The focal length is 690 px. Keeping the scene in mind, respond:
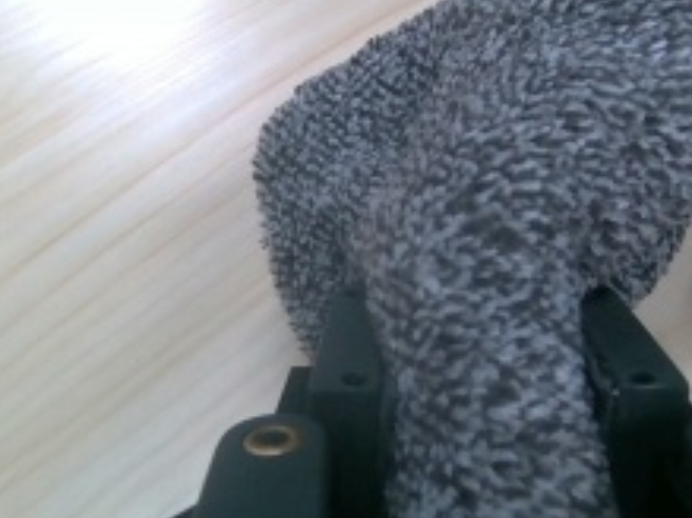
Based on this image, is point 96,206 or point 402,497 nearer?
point 402,497

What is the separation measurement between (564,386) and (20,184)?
0.531ft

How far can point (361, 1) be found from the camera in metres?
0.22

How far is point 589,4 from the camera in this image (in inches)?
3.81

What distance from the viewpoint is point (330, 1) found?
222 millimetres

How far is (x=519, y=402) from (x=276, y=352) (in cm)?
9.4

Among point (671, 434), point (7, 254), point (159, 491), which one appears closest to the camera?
point (671, 434)

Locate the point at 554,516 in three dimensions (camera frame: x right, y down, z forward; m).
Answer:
(0.021, 0.026, 0.067)

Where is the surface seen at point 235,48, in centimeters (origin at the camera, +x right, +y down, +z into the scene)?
(-3.3, -6.3, 21.2)

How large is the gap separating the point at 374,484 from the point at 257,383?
85 millimetres

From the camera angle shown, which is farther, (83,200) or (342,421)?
(83,200)

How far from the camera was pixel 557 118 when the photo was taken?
0.290 feet

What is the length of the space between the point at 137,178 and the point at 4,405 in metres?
0.07

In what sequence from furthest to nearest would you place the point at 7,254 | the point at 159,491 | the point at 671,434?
1. the point at 7,254
2. the point at 159,491
3. the point at 671,434

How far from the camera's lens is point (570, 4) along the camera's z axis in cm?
9.7

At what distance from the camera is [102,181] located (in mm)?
188

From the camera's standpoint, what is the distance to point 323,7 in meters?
0.22

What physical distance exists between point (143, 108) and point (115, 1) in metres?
0.05

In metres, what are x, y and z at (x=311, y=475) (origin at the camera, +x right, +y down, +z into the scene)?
(-0.003, 0.020, 0.064)

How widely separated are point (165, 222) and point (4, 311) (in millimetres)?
43

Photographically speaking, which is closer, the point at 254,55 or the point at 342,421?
the point at 342,421

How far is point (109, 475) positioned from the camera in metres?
0.15

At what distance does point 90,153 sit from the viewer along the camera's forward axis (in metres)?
0.19
